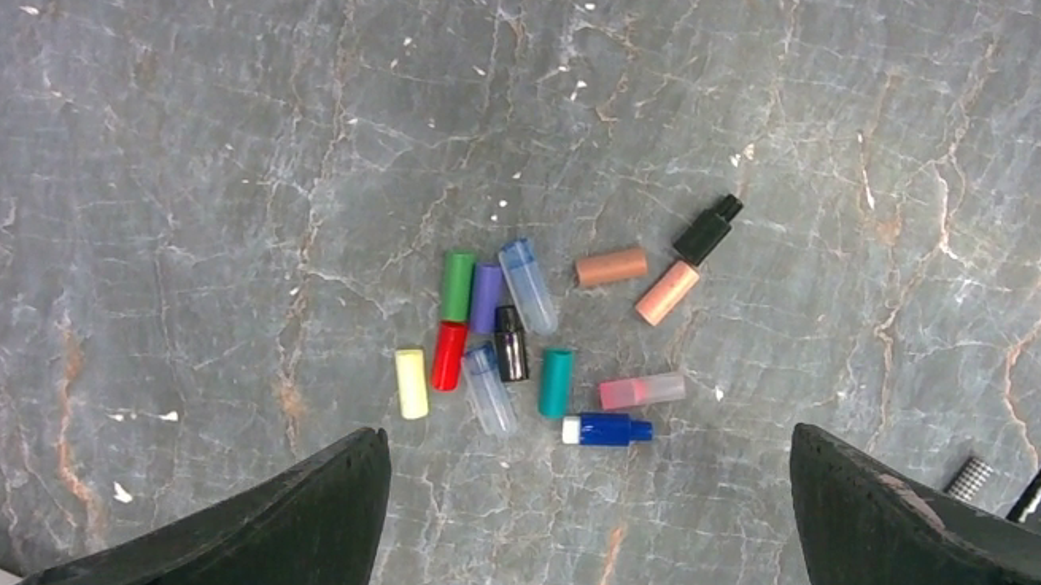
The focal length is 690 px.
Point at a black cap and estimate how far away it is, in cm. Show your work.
Location: (709, 228)
Opposite edges: (682, 259), (736, 199)
Span in pixels = √((736 − 682)² + (259 − 199)²) = 81 px
True span ≈ 3.5 cm
Distance = focal length × true span / span in pixels = 690 × 3.5 / 81 = 29.8 cm
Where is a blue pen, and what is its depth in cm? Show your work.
Location: (592, 430)
Opposite edges: (563, 430), (652, 430)
Span in pixels = 652 − 563 = 89 px
True span ≈ 4.1 cm
Distance = focal length × true span / span in pixels = 690 × 4.1 / 89 = 31.8 cm
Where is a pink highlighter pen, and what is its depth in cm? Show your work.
Location: (633, 391)
Opposite edges: (600, 397), (683, 385)
Span in pixels = √((683 − 600)² + (397 − 385)²) = 84 px
True span ≈ 3.8 cm
Distance = focal length × true span / span in pixels = 690 × 3.8 / 84 = 31.2 cm
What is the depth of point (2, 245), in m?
0.299
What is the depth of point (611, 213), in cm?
30.5
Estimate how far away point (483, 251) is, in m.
0.307
